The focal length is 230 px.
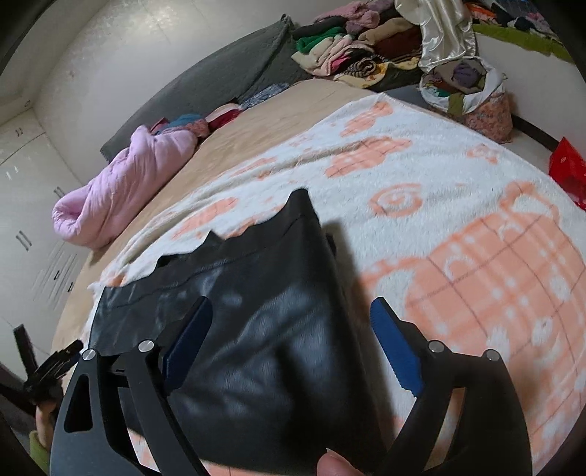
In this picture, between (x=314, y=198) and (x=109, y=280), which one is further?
(x=109, y=280)

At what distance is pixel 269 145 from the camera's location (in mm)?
570

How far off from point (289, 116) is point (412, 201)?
0.641 meters

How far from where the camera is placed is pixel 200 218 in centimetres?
43.5

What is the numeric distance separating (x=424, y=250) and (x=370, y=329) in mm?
86

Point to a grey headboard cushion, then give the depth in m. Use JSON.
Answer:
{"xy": [220, 81], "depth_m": 1.385}

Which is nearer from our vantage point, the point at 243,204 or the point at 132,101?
the point at 243,204

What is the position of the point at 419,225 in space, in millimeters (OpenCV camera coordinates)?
(126, -16, 197)

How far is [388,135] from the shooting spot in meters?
0.327

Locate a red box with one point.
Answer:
(568,168)

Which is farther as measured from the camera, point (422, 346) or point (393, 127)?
point (393, 127)

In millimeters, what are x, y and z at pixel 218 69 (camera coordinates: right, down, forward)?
(-585, -1382, 1328)

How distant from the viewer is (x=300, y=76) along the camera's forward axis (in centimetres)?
140.9

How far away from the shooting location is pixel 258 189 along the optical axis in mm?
402

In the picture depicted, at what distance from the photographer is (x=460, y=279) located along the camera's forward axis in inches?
5.64

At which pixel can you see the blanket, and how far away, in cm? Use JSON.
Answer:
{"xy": [440, 183], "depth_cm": 21.4}

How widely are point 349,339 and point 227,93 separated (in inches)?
74.58

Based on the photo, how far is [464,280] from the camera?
0.140 meters

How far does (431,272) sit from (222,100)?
1.874 m

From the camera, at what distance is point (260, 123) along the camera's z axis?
0.830 metres
